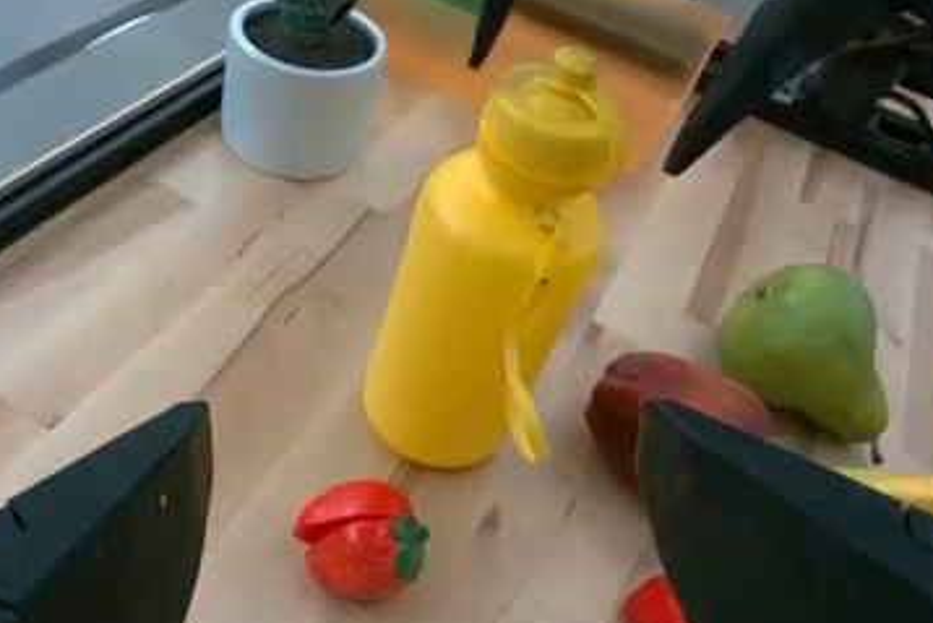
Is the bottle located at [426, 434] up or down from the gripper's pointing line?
Go down.
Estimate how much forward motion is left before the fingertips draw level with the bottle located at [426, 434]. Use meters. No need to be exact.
0.23 meters more.
